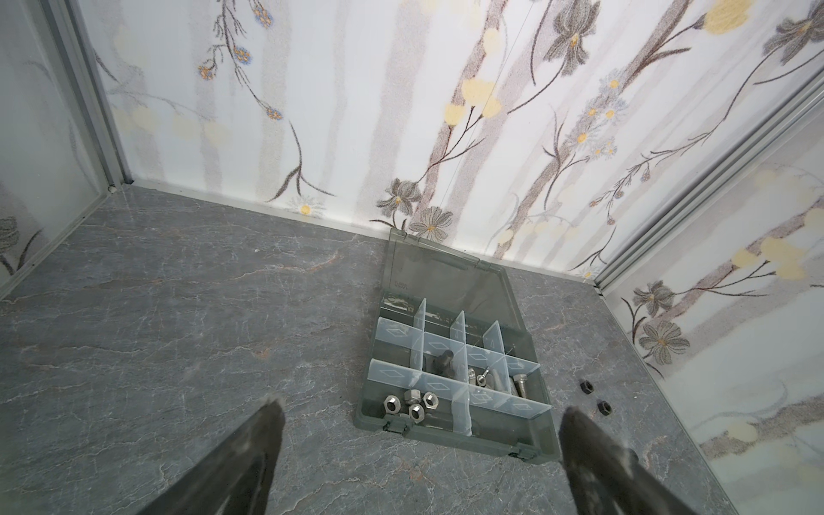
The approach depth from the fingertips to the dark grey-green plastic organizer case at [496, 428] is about 8.8 inches.
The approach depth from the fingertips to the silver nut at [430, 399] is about 9.1 inches.
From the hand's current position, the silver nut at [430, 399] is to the right.
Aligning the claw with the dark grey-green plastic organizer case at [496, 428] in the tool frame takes 4.7 inches right and 13.4 inches down.
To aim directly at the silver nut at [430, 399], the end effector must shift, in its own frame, down.
